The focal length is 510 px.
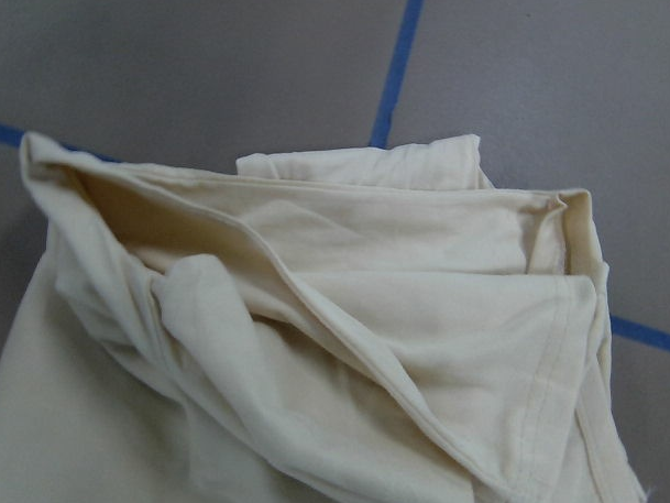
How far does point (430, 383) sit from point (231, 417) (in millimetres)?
90

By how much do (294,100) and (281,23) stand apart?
0.176 ft

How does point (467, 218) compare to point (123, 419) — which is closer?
point (123, 419)

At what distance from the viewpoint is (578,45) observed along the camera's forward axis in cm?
33.0

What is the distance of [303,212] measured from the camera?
265 mm

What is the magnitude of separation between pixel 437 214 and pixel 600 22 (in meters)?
0.194

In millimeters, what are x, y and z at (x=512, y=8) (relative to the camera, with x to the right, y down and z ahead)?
(117, -161, 334)

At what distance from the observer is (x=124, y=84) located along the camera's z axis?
290 millimetres

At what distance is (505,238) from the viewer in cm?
26.9

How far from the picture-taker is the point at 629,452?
0.859 ft

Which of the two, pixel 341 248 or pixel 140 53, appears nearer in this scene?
pixel 341 248

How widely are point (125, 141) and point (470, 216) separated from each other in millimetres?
192

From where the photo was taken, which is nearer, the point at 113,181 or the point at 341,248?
the point at 113,181

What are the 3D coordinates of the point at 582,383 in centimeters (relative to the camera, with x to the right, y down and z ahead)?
(11.5, 6.1, 23.5)

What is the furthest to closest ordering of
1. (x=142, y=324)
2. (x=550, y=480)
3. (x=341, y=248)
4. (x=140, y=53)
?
(x=140, y=53), (x=341, y=248), (x=550, y=480), (x=142, y=324)

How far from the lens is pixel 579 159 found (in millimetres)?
308

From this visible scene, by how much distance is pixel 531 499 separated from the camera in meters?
0.220

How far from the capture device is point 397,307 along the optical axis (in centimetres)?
24.3

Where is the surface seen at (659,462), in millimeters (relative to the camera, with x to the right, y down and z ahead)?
(169, 110, 262)

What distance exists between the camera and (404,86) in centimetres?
30.9

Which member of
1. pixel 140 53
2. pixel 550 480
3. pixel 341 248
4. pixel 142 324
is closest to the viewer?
pixel 142 324

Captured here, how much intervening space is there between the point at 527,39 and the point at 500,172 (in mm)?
99

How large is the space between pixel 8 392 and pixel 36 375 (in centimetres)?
1.3
